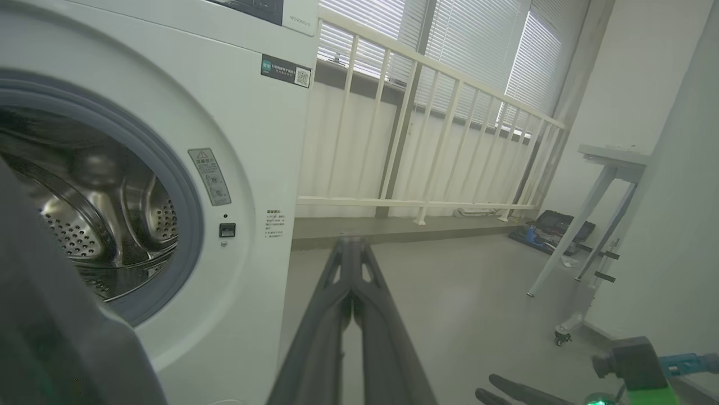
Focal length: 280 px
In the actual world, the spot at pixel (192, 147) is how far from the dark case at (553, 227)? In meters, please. 2.67 m.
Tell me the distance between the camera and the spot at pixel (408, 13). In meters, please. 1.35 m.
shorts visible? No.
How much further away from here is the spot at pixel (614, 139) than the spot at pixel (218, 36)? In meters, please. 1.72 m.
